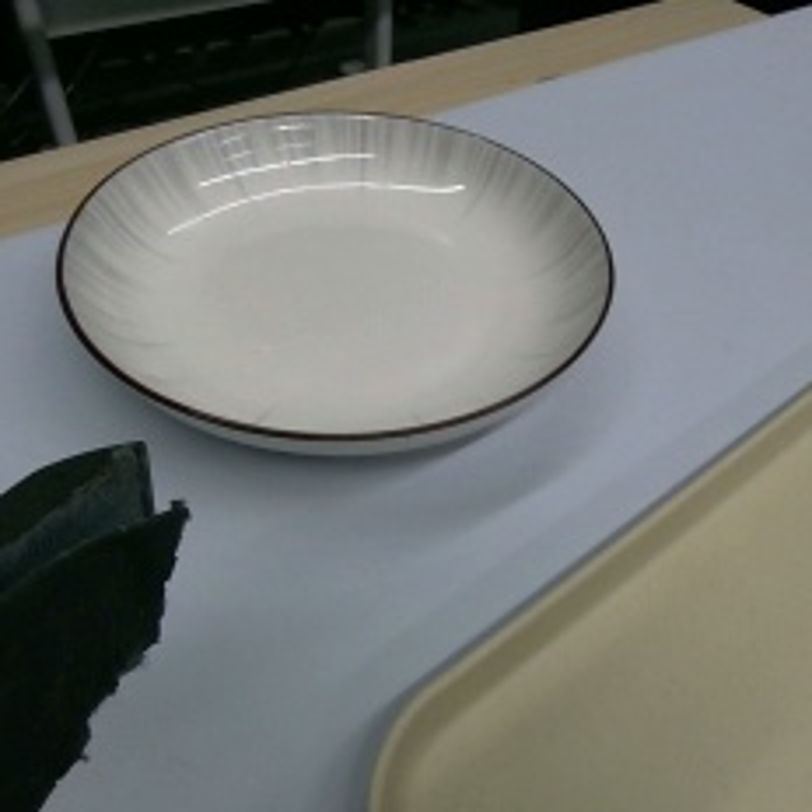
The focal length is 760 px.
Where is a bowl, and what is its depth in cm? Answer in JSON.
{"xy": [334, 281], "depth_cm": 28.8}
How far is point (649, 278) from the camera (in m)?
0.313
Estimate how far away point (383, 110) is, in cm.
44.6
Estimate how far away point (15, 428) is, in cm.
23.0
